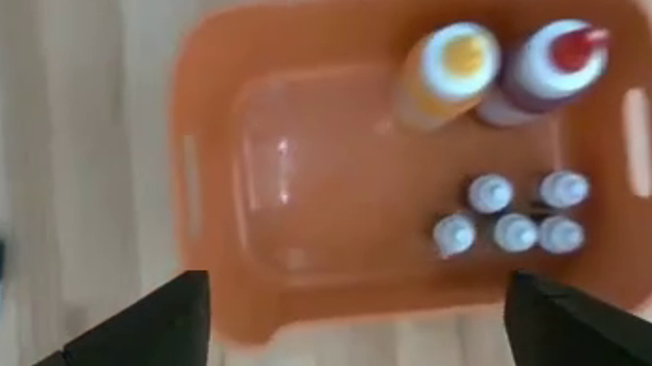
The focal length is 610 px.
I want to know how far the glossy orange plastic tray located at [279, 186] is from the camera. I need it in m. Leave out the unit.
0.326

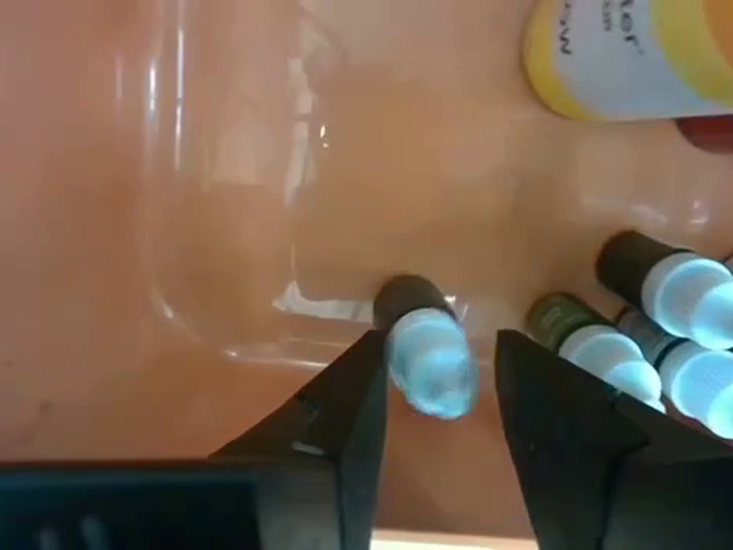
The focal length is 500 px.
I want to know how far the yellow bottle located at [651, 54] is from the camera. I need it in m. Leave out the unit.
0.068

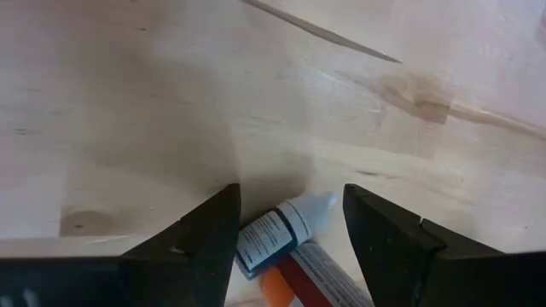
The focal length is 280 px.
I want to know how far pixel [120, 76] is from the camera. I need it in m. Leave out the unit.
0.081

